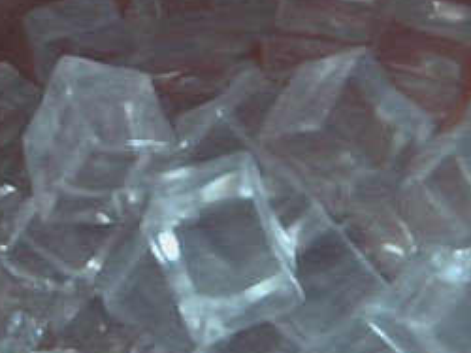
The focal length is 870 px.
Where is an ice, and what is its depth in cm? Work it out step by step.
Position in the image: (97, 133)
Edges: (61, 218), (130, 69)
Size in pixels = √((130 − 61)² + (218 − 69)²) = 164 px
Actual size ≈ 3.1 cm
Depth = focal length × actual size ÷ size in pixels = 870 × 3.1 ÷ 164 = 16.4 cm
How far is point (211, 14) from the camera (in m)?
0.17
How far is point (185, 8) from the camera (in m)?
0.17
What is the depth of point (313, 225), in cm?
17.1
